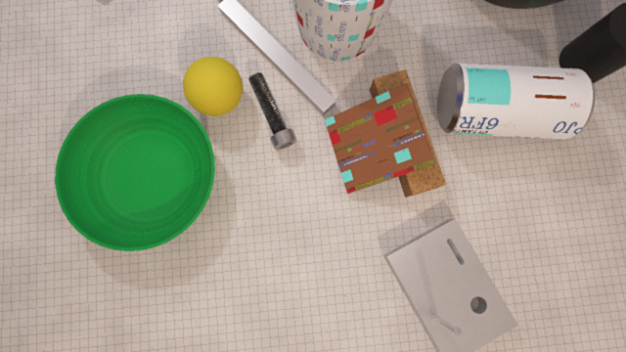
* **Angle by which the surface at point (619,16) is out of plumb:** 90°
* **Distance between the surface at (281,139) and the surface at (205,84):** 3in
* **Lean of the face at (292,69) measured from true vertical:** 90°
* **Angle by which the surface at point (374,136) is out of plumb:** 60°
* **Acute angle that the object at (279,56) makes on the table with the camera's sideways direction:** 46°
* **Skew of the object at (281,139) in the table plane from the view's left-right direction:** 66°
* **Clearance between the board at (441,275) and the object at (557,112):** 3in
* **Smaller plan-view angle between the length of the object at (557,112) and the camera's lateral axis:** 3°
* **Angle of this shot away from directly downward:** 9°
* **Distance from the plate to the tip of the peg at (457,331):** 2in
